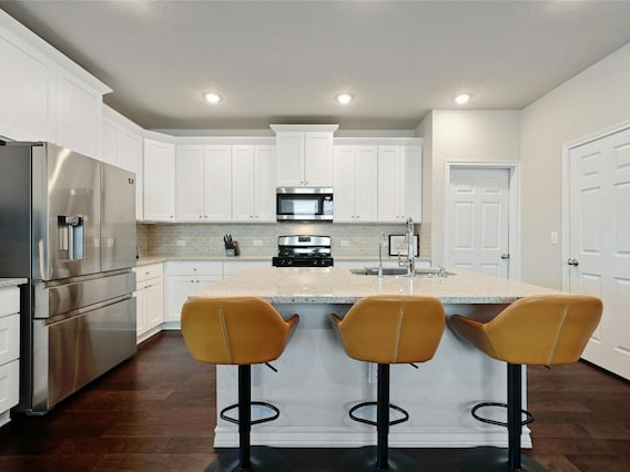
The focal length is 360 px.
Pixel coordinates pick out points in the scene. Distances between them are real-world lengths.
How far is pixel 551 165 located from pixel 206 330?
3.79 meters

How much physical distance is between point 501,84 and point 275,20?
2.34 m

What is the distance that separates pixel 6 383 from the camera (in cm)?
210

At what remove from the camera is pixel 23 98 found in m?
2.43

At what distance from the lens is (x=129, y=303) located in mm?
3248

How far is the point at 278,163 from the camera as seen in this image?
14.9 feet

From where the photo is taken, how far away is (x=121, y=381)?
2.81 m

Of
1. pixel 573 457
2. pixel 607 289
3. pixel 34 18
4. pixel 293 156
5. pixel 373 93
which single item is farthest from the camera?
pixel 293 156

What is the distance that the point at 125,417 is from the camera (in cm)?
225

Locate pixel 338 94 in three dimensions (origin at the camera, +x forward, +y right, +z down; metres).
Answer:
(3.76, 0.25, -1.48)

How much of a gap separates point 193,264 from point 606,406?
4.00m

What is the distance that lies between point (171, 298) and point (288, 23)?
128 inches

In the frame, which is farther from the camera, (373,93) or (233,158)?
(233,158)

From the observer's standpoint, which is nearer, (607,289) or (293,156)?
(607,289)

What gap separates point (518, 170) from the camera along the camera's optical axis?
421 cm

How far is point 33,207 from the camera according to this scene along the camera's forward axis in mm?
2226

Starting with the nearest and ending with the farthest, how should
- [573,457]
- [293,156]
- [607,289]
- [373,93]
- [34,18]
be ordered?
1. [573,457]
2. [34,18]
3. [607,289]
4. [373,93]
5. [293,156]

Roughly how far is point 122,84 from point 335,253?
3.11 m

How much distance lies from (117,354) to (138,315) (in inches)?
28.0

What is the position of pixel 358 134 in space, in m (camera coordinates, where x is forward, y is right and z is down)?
(5.01, 0.61, -1.41)

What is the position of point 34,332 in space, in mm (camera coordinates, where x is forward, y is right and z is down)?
(2238, -1741, 603)

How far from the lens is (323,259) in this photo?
14.0 ft
